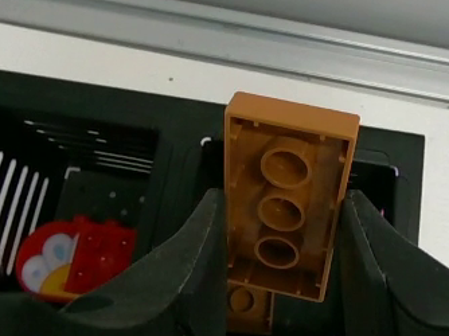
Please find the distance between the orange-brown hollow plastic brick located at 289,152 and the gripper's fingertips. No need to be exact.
The fingertips are 3 centimeters from the orange-brown hollow plastic brick located at 289,152.

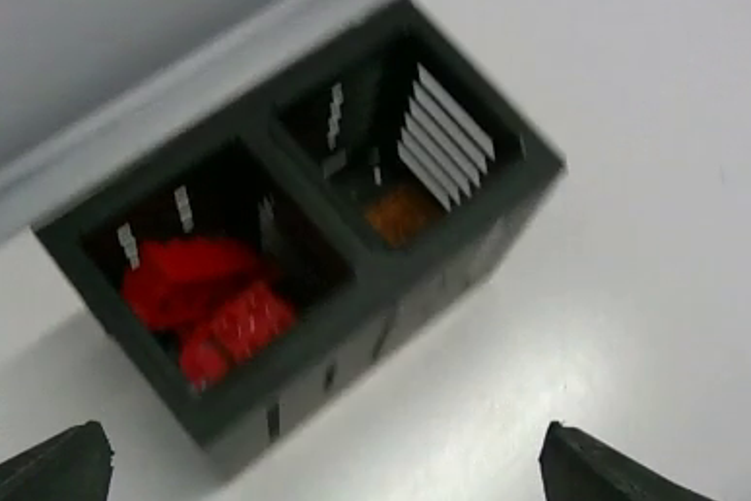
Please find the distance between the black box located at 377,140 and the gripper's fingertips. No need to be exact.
The fingertips are 29 centimeters from the black box located at 377,140.

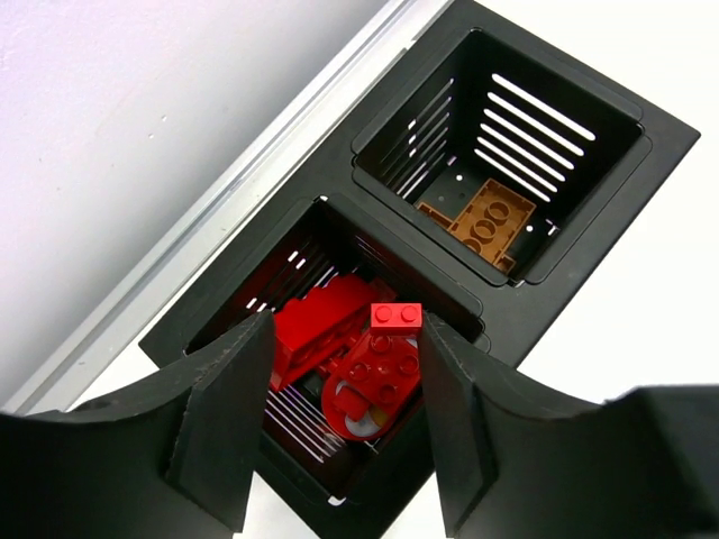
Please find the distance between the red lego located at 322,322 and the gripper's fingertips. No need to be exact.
The fingertips are 5 centimeters from the red lego located at 322,322.

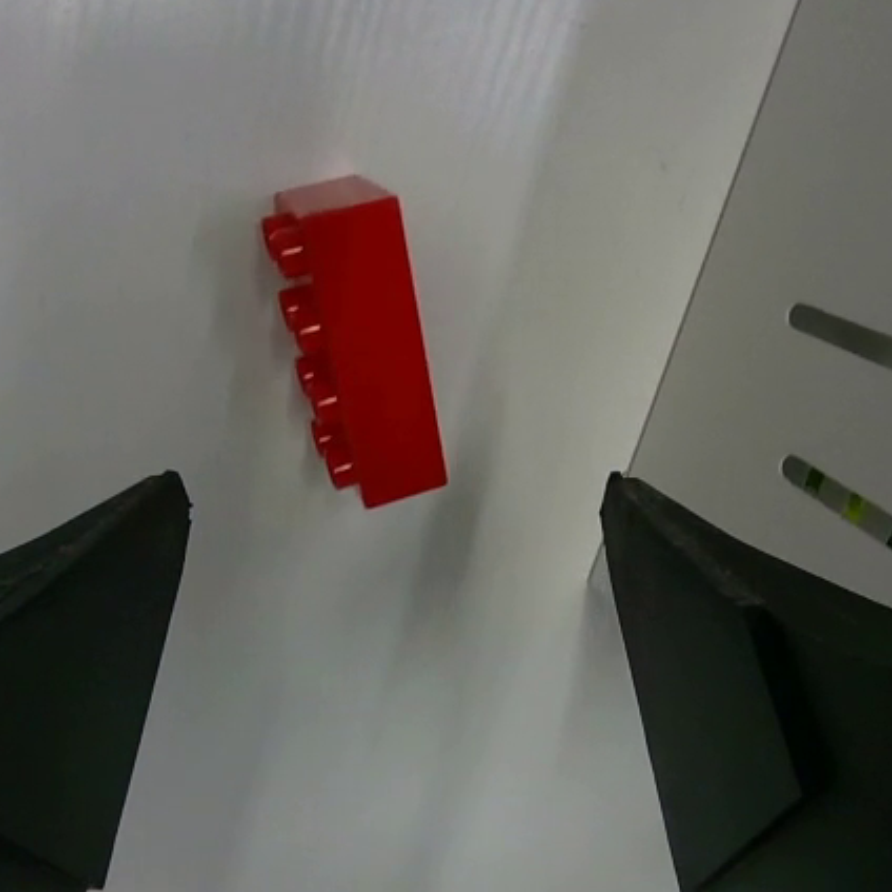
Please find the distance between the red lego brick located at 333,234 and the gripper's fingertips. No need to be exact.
The fingertips are 5 centimeters from the red lego brick located at 333,234.

